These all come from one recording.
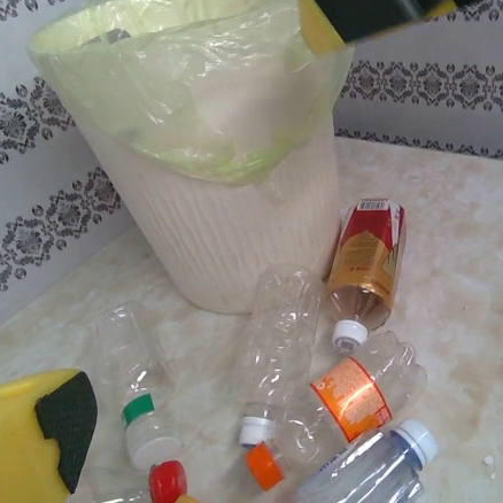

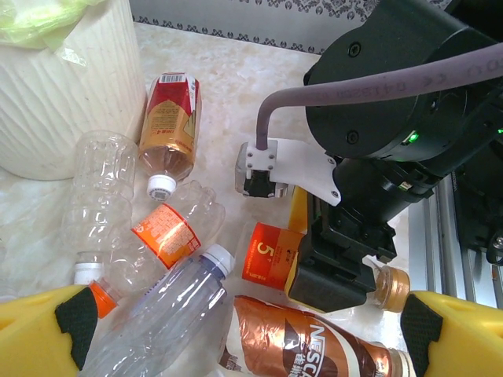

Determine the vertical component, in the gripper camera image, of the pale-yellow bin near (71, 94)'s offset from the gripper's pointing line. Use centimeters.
2.5 centimetres up
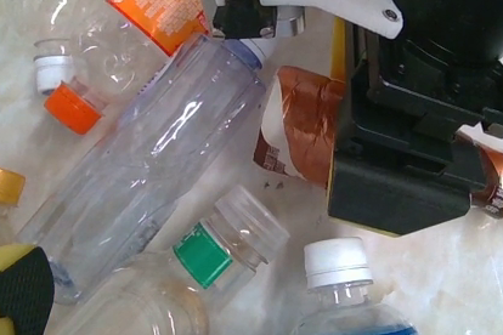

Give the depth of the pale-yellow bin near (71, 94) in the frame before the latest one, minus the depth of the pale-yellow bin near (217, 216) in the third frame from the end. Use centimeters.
-9.7 centimetres
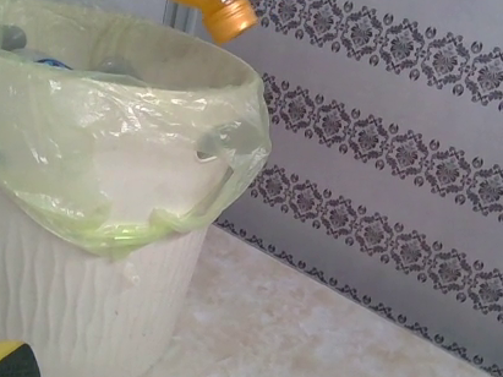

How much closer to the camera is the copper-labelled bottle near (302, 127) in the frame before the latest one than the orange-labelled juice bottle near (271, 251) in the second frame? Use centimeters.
4.8 centimetres
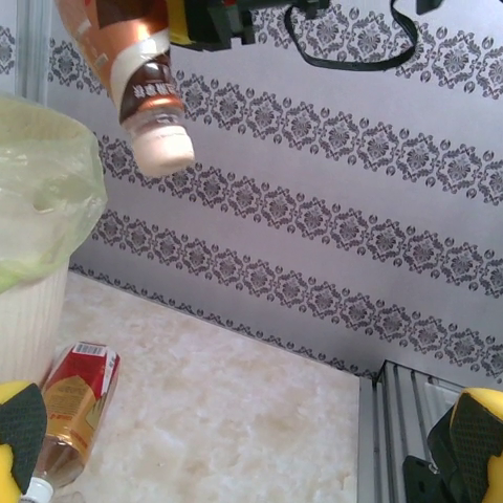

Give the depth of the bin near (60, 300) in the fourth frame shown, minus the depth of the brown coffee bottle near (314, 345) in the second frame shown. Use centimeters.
12.8 centimetres
